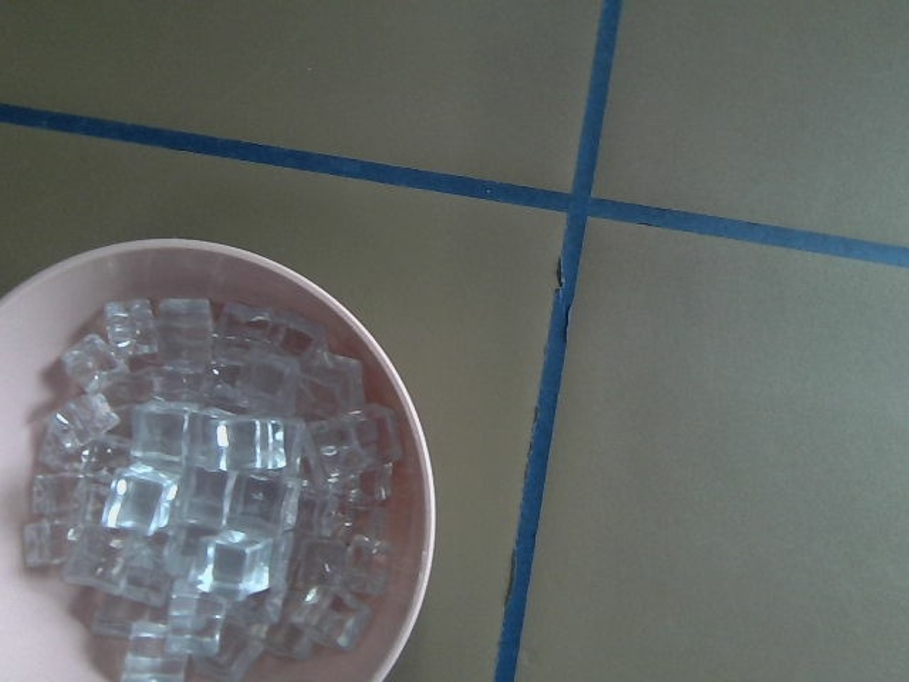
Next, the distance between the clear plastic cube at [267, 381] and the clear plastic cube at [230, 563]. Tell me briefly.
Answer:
Somewhere around 80 mm.
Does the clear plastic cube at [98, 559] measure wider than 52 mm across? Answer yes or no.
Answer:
No.
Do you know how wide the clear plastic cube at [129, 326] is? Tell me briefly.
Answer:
roughly 21 mm
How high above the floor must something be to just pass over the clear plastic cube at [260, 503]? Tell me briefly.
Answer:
Its top is 56 mm up.
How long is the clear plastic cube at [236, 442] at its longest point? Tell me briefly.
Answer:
Looks like 35 mm.
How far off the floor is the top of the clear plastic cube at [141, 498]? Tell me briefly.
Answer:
It reaches 56 mm.
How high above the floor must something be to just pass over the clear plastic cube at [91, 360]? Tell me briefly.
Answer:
It reaches 52 mm.
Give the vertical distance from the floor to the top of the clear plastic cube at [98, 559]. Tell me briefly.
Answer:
It reaches 52 mm.
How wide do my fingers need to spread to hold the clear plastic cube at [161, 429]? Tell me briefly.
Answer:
Around 26 mm, I'd say.
